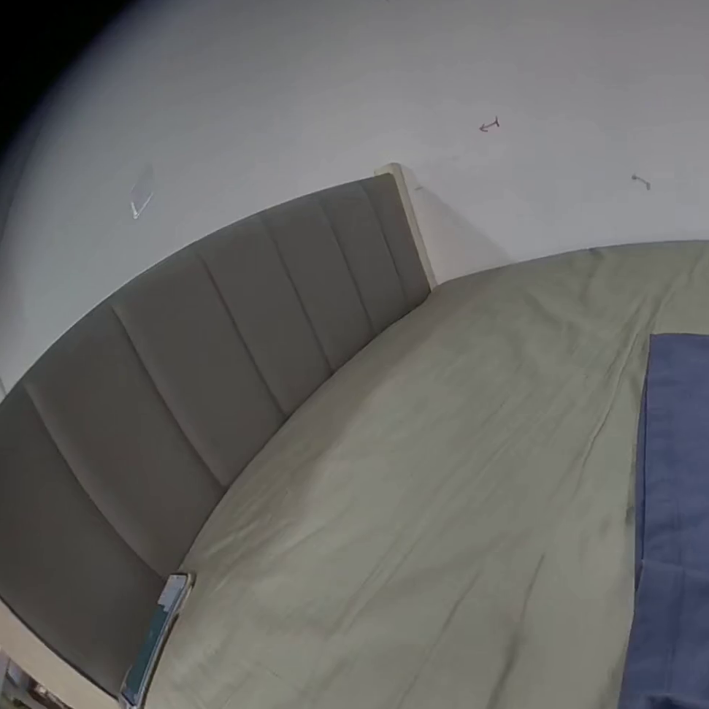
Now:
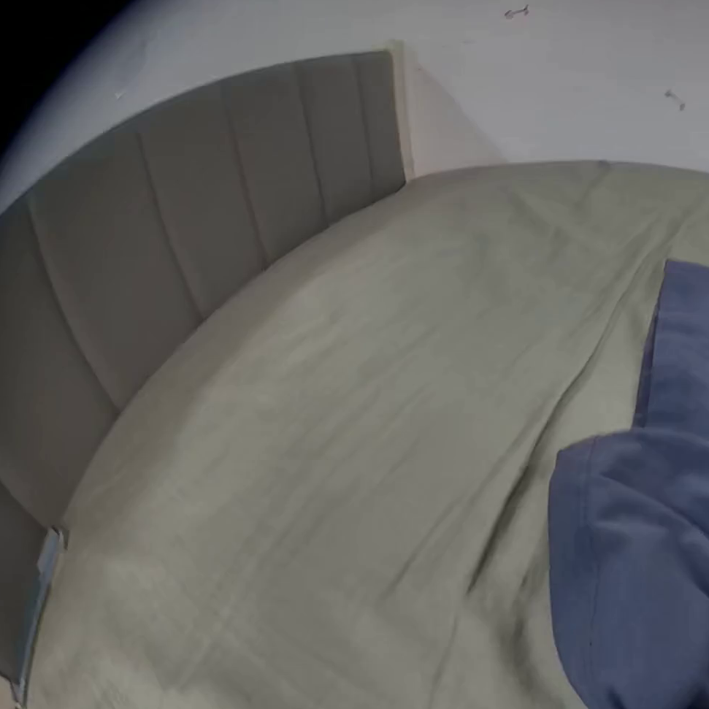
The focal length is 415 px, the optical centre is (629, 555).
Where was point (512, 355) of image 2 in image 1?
[555, 420]
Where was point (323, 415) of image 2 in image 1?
[433, 472]
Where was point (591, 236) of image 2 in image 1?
[595, 324]
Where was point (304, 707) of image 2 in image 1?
[448, 626]
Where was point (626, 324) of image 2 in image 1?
[628, 388]
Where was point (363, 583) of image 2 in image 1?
[484, 555]
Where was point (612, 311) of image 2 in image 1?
[618, 380]
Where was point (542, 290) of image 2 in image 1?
[567, 374]
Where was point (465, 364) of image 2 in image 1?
[525, 430]
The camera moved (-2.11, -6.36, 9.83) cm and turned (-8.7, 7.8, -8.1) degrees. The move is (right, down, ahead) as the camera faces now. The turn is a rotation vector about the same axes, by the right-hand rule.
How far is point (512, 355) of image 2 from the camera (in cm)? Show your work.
Match in image 1: (555, 420)
Lens distortion: too large to triangulate
Depth by eye ~ 21.1 cm
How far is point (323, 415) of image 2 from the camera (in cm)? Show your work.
Match in image 1: (433, 472)
Lens distortion: too large to triangulate
Depth by eye ~ 18.3 cm
